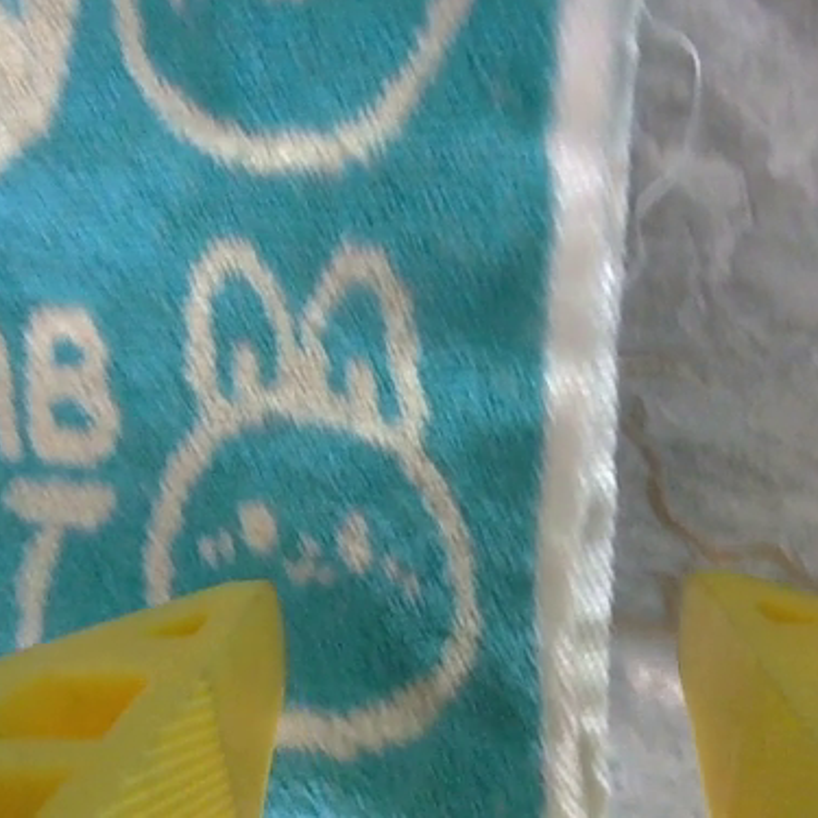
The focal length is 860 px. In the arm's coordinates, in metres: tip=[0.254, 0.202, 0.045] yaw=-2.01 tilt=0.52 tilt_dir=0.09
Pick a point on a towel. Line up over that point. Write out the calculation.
Towel: pixel (99, 317)
Going straight down, the gripper lands at: (512, 575)
Gap right in the picture ~ -0.061 m
Gap up in the picture ~ 0.033 m
Picture right, in the arm's axes = (cos(yaw), sin(yaw)) = (cos(-2.01), sin(-2.01)) = (-0.425, -0.905)
Picture up, in the arm's axes = (-sin(yaw), cos(yaw)) = (0.905, -0.425)
Move = gap right * picture right + gap up * picture up = -0.061 * (-0.425, -0.905) + 0.033 * (0.905, -0.425) = (0.056, 0.041) m
Goal = tip + move = (0.254, 0.202) + (0.056, 0.041) = (0.310, 0.243) m
Length of the move = sqrt(0.056**2 + 0.041**2) = 0.069 m
Lined up before the move (within 0.02 m)? 0.069 >= 0.02, so no
